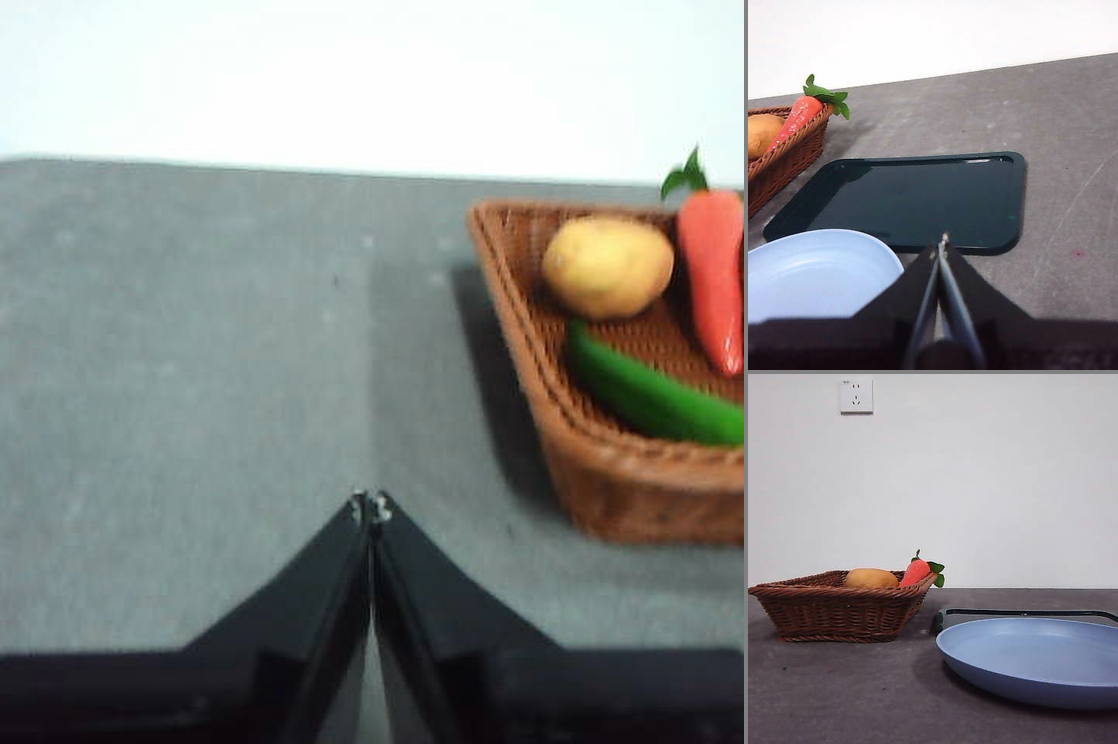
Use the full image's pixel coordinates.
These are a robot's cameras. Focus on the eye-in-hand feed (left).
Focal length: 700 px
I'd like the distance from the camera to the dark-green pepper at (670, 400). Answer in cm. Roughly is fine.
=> About 33 cm.
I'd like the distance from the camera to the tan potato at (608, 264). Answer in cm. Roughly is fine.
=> About 42 cm.
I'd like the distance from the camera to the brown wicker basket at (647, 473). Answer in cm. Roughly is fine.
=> About 25 cm.
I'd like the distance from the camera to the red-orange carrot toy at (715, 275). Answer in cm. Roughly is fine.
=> About 43 cm.
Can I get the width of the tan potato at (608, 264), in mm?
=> About 79 mm.
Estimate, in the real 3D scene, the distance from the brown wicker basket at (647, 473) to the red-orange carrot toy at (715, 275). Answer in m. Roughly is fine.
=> About 0.24 m.
